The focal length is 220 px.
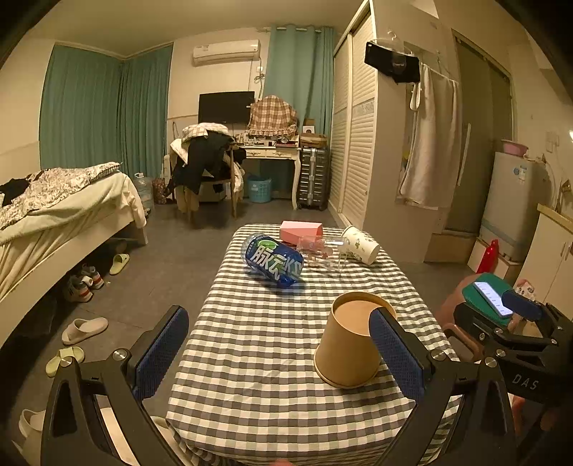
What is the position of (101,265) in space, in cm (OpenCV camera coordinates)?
(-132.1, 14.8, 125.2)

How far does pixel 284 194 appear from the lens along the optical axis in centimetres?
279.6

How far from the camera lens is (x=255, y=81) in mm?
2241

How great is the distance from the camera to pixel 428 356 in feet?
0.210

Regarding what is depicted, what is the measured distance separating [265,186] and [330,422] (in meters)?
2.609

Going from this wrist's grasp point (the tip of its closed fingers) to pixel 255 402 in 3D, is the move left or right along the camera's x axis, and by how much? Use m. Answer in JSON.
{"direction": "left", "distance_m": 0.024}

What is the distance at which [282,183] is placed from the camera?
8.970ft

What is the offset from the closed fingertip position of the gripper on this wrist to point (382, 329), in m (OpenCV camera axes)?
(0.052, 0.007, -0.035)

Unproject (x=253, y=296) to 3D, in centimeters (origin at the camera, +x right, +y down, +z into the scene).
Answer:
(-4.2, 8.6, 36.5)

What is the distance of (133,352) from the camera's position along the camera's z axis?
6.6 cm

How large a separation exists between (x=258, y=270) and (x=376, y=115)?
4.036 feet

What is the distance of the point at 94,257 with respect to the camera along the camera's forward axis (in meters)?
1.304

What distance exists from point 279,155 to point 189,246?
1.374 meters

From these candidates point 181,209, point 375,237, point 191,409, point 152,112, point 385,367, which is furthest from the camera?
point 152,112

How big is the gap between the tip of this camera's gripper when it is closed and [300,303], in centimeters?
23.6

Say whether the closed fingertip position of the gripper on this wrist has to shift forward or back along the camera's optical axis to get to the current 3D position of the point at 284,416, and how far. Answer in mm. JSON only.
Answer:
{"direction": "forward", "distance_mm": 49}

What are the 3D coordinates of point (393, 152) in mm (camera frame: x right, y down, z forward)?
(717, -582, 1159)

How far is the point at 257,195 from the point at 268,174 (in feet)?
1.063

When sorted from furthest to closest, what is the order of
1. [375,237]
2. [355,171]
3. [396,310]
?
[355,171]
[375,237]
[396,310]

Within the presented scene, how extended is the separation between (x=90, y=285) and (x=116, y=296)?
0.196 metres

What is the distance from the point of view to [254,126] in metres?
2.360

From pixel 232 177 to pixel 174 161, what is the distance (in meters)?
0.610

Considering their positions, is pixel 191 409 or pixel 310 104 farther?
pixel 310 104

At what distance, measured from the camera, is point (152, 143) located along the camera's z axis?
2.679m

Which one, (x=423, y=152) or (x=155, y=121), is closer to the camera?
(x=423, y=152)

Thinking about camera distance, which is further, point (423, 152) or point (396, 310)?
point (423, 152)

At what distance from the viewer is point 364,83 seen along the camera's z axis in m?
1.327
